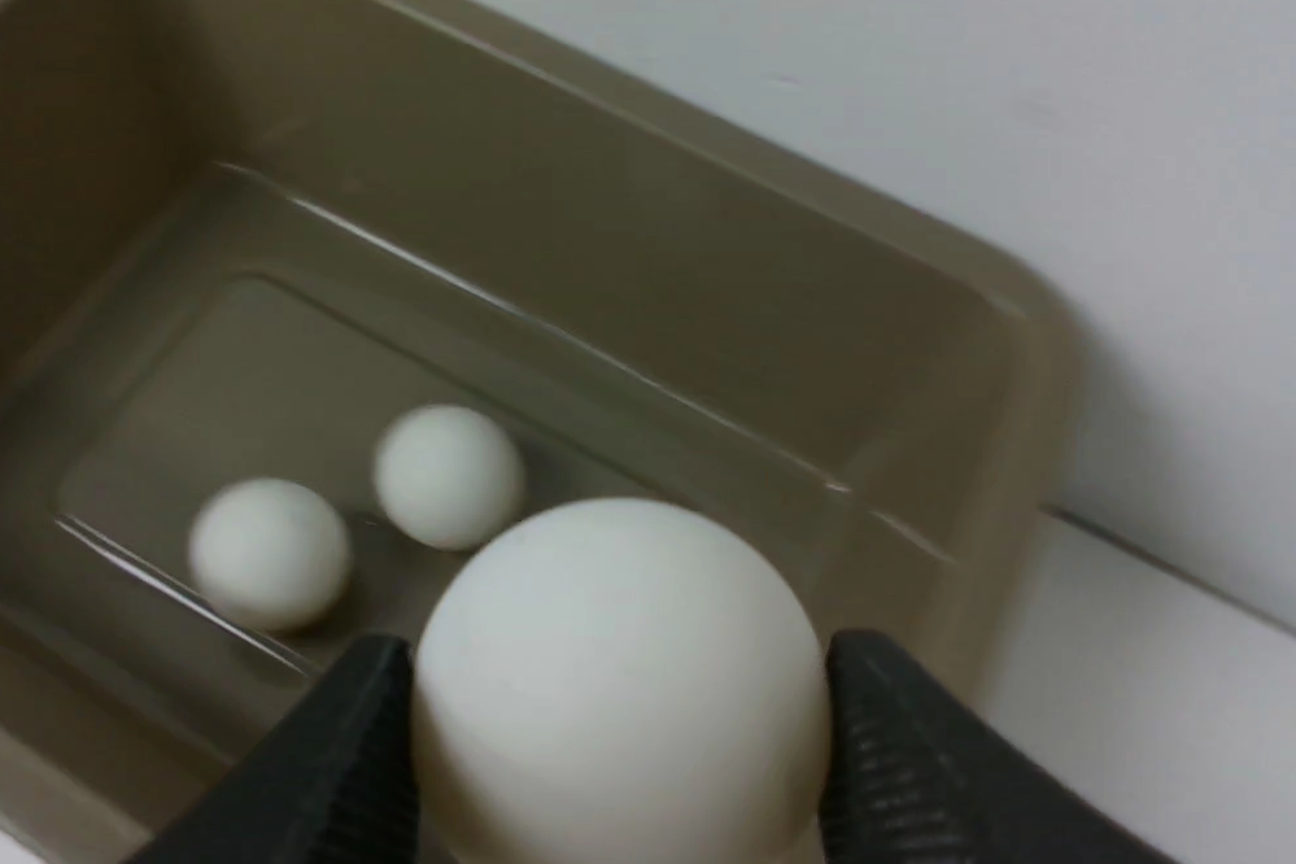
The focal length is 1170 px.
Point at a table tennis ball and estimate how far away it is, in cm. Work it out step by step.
Location: (624, 693)
Edge pixels: (415, 681), (824, 681)
Span in the image = 824 - 415 = 409 px
True span ≈ 3.7 cm
Distance = focal length · true span / span in the image = 1170 · 3.7 / 409 = 10.6 cm
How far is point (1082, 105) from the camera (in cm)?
26.2
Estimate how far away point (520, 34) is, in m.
0.32
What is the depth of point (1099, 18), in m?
0.24
